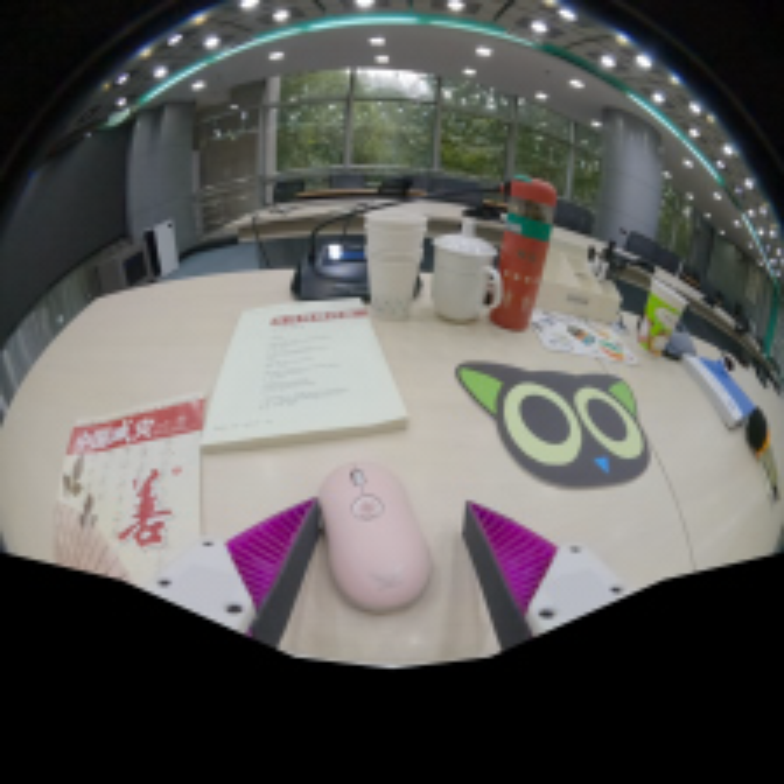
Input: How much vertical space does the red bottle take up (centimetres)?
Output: 20.8
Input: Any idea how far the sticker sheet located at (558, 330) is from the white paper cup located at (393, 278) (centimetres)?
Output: 27.4
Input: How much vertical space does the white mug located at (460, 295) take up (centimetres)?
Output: 7.6
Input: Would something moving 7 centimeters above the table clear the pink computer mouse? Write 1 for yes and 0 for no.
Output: 1
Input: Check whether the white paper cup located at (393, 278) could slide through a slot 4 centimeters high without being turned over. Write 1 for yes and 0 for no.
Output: 0
